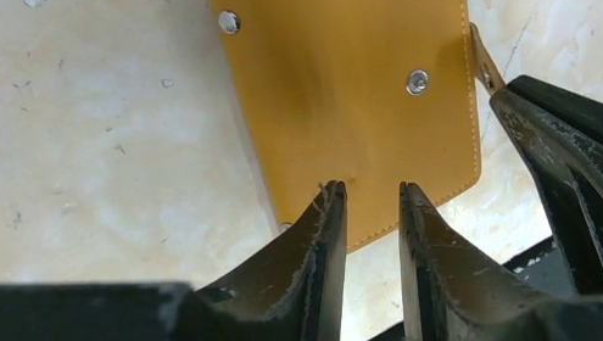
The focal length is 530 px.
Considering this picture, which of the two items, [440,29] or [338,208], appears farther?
[440,29]

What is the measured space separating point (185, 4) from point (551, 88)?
10.8cm

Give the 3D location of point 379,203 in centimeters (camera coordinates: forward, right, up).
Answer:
(18.7, 2.8, -1.2)

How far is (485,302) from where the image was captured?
0.068 m

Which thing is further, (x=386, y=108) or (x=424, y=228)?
(x=386, y=108)

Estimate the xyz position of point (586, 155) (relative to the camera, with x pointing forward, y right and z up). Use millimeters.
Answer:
(125, 72, 4)

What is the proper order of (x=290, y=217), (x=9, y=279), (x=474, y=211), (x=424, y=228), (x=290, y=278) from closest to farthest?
(x=290, y=278) < (x=424, y=228) < (x=9, y=279) < (x=290, y=217) < (x=474, y=211)

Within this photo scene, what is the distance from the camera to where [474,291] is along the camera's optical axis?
0.074 meters

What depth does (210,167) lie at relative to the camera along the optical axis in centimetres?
17.0

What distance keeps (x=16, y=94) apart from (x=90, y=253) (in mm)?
50

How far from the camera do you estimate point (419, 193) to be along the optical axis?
0.130 m

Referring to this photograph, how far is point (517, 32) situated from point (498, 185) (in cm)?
7.1

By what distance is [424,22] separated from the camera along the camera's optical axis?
0.163m

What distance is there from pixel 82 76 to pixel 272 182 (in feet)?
0.204

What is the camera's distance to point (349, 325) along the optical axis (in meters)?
0.225

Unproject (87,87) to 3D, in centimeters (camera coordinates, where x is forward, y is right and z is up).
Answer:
(14.6, -5.6, 2.2)

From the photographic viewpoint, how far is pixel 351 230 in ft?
0.614

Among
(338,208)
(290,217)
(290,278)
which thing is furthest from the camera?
(290,217)

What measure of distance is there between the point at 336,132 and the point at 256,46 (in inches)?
1.48

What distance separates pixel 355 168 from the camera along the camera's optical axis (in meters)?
0.176

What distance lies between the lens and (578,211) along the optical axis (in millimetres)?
146

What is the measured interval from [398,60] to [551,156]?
0.182ft
